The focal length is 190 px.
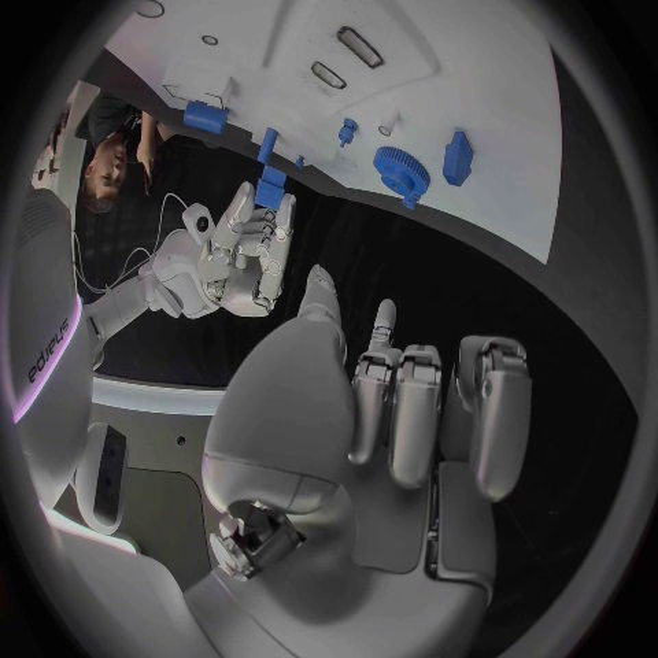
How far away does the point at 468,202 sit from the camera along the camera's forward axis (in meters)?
0.137

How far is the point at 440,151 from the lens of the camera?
0.101 metres

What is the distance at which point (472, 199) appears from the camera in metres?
0.128

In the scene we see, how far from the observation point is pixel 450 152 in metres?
0.077

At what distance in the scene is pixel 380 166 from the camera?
0.153 meters

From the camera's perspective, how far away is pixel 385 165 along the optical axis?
14.8cm

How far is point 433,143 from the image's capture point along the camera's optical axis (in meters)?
0.097

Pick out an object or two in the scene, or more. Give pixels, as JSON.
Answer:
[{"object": "blue block", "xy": [270, 185]}]

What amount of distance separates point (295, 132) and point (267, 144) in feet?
0.121

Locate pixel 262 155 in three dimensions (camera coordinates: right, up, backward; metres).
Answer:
(-0.084, 0.170, -0.183)

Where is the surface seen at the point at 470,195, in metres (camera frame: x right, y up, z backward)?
(0.126, 0.097, -0.125)

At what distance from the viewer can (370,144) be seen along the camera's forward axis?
0.491 feet
